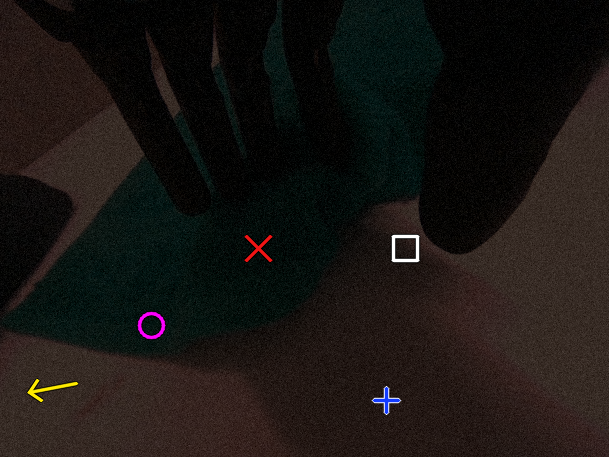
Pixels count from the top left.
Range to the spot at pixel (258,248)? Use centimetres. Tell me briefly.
The camera is 13.6 cm from the spot at pixel (258,248).
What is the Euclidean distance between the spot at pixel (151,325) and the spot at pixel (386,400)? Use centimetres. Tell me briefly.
I'd say 12.1 cm.
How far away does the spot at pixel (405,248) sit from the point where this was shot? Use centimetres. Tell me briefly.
14.9 cm.
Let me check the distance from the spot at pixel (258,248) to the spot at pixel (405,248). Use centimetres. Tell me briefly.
They're about 5.9 cm apart.
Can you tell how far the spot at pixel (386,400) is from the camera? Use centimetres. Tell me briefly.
Depth: 11.6 cm.
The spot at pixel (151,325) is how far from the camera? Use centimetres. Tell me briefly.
Approximately 18.3 cm.
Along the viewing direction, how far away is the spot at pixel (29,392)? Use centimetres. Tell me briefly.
Somewhere near 19.6 cm.
